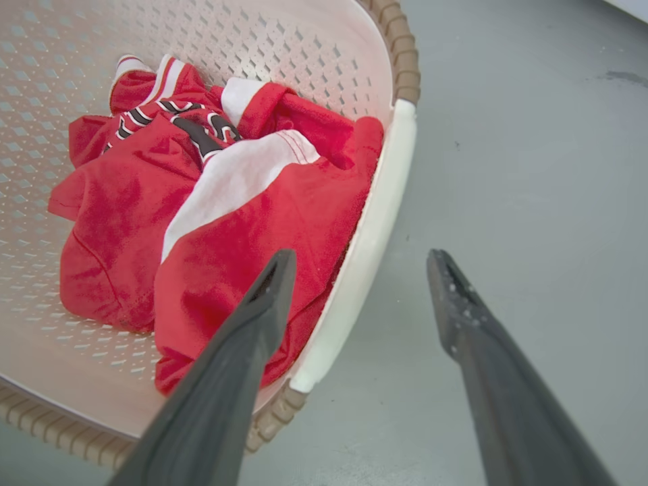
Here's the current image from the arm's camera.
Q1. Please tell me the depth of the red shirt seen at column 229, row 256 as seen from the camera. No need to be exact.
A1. Roughly 19 centimetres.

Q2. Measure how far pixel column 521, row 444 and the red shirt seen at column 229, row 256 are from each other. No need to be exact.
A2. Straight line: 16 centimetres.

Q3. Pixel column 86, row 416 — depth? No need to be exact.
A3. Depth: 15 centimetres.

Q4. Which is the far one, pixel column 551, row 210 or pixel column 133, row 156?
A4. Pixel column 551, row 210, I'd say.

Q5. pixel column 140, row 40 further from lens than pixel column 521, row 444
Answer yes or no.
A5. Yes

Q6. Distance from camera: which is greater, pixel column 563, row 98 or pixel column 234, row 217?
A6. I think pixel column 563, row 98.

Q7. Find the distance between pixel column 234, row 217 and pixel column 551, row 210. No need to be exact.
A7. About 26 centimetres.

